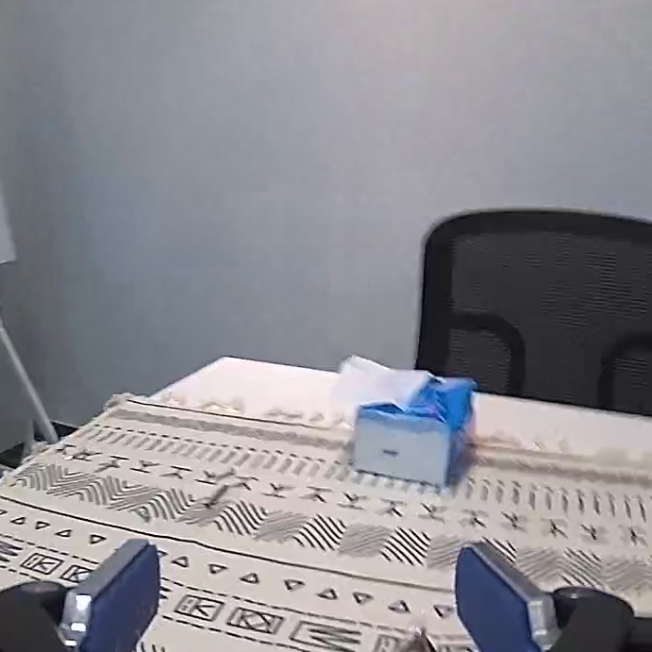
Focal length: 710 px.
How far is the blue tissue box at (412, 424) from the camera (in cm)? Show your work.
Physical size ≈ 8.6 cm
Endpoints: (408, 480), (415, 393)
Size in pixels = √((415 − 408)² + (480 − 393)²) = 87 px
Distance from the camera = focal length × physical size / size in pixels = 710 × 8.6 / 87 = 70.2 cm
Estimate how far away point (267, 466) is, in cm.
73.4
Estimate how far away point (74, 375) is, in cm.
227.3
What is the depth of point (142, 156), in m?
1.940
